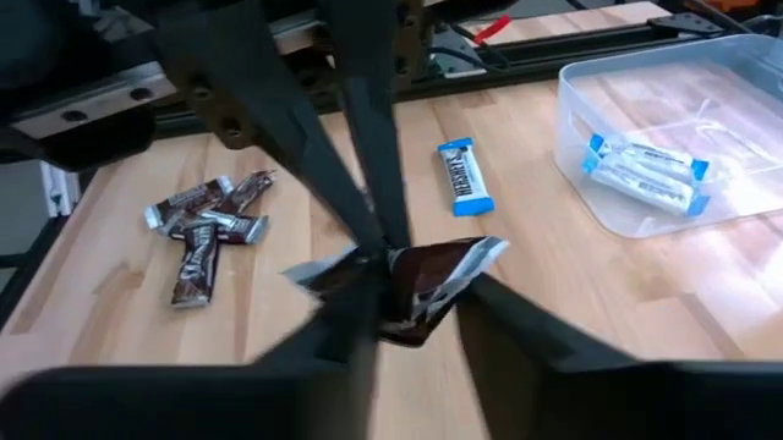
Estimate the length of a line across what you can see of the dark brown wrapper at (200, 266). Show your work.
True span ≈ 2.5 cm
Edge pixels: (181, 263), (215, 269)
Apparent span = √((215 − 181)² + (269 − 263)²) = 35 px
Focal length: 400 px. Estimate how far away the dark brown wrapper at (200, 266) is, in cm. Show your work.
Depth = focal length × true span / apparent span = 400 × 2.5 / 35 = 28.6 cm
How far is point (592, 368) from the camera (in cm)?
5.7
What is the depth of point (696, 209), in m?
0.30
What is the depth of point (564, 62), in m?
0.46
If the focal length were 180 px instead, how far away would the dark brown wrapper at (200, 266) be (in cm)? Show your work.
Depth = focal length × true span / apparent span = 180 × 2.5 / 35 = 12.9 cm
